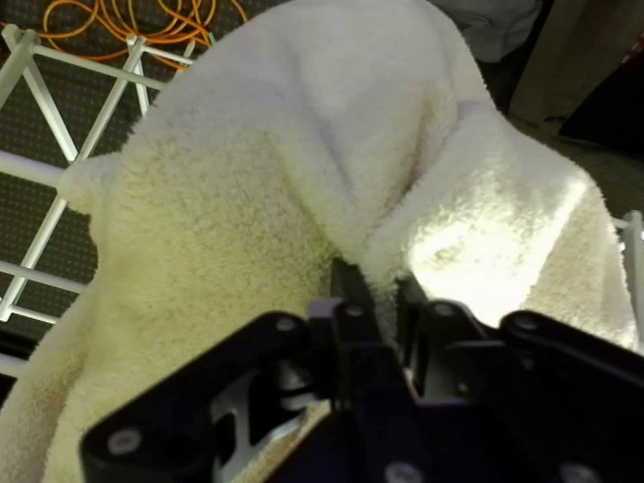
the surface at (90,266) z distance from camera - 133.2 cm
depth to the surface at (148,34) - 110.2 cm
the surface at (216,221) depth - 15.5 cm
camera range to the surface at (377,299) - 15.4 cm
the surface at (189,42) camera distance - 110.9 cm
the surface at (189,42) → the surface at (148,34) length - 9.4 cm
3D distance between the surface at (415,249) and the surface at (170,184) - 7.9 cm
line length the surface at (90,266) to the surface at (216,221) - 132.8 cm
